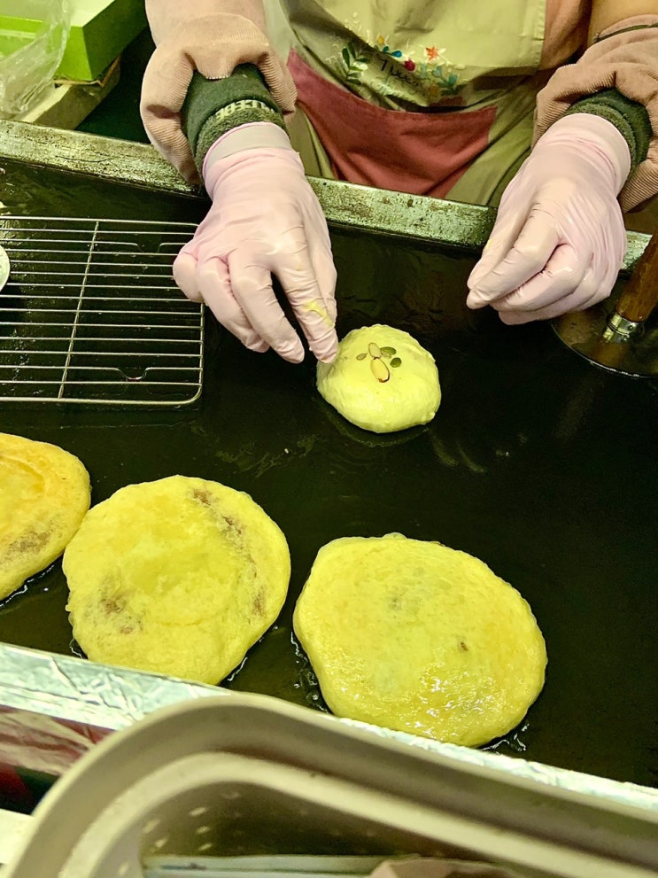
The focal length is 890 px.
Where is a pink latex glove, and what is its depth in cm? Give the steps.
Pixel: (262, 246)
Edges: (239, 126), (285, 358)
Span in pixels = √((285 - 239)² + (358 - 126)²) = 237 px
True span ≈ 14.5 cm
Distance = focal length × true span / span in pixels = 890 × 14.5 / 237 = 54.5 cm
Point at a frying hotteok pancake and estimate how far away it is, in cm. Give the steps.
Pixel: (420, 640)
Edges: (305, 585), (537, 695)
Span in pixels = √((537 - 305)² + (695 - 585)²) = 257 px
True span ≈ 13.7 cm
Distance = focal length × true span / span in pixels = 890 × 13.7 / 257 = 47.4 cm
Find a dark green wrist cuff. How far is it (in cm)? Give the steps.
Pixel: (225, 107)
Edges: (183, 131), (266, 85)
Span in pixels = √((266 - 183)² + (131 - 85)²) = 95 px
True span ≈ 6.1 cm
Distance = focal length × true span / span in pixels = 890 × 6.1 / 95 = 57.1 cm
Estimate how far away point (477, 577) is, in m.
0.501
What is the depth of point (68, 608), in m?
0.477
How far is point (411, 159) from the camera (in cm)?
71.7
